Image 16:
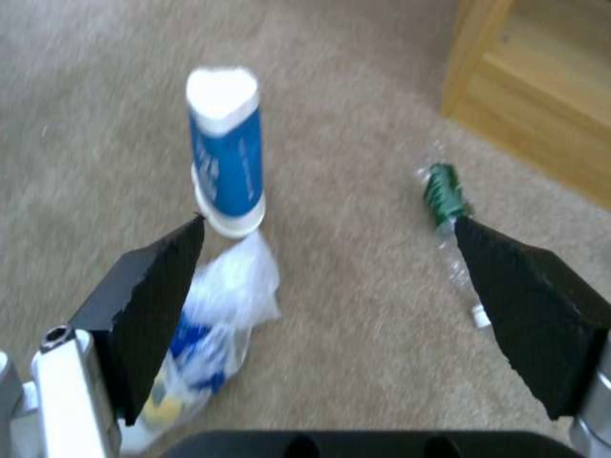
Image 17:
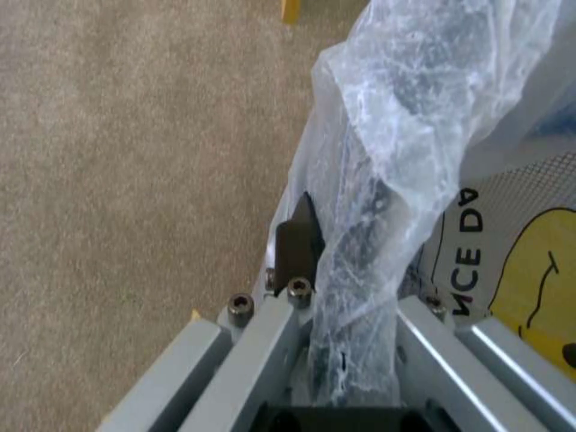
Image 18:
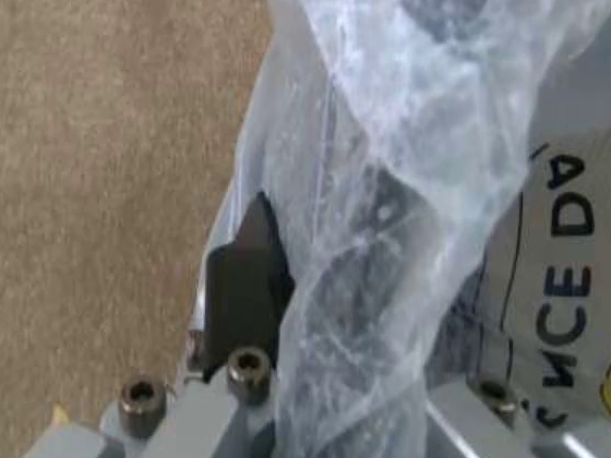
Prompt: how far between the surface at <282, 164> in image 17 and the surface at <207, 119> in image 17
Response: 127 mm.

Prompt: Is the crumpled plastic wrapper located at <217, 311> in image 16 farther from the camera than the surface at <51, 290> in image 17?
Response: No.

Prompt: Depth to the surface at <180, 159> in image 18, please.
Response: 442 mm.

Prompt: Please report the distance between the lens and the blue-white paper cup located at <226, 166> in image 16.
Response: 294 mm.

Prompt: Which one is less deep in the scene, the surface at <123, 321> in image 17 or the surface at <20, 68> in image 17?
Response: The surface at <123, 321> in image 17.

